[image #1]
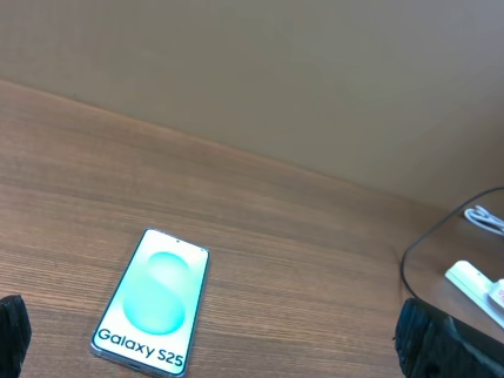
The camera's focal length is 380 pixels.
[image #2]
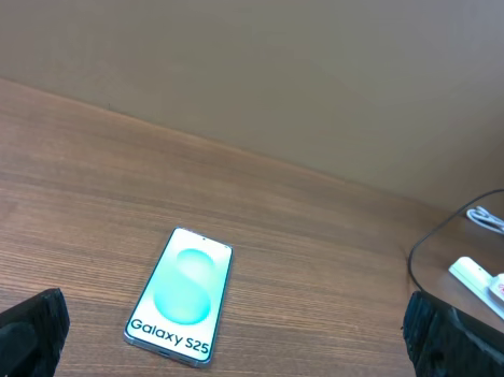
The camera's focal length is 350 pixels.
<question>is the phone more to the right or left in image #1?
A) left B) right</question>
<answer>A)</answer>
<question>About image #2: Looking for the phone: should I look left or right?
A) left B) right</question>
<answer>A)</answer>
